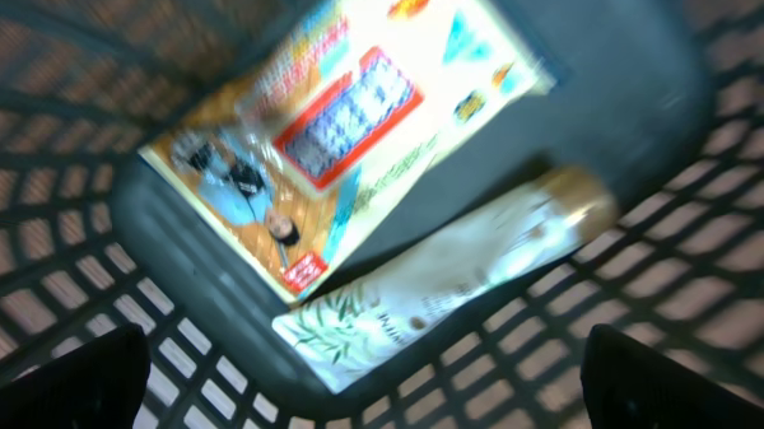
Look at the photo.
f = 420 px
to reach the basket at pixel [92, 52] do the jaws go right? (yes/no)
No.
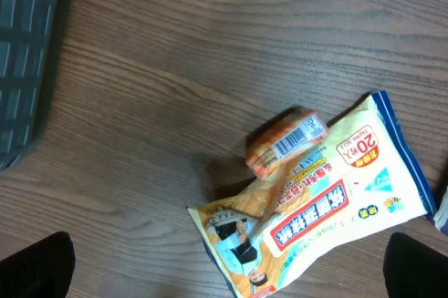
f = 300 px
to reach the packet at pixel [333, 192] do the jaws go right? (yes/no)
Yes.
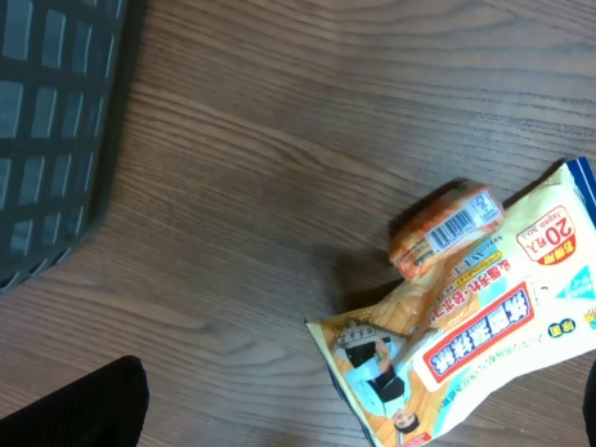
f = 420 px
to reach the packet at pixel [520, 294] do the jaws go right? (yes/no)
Yes.
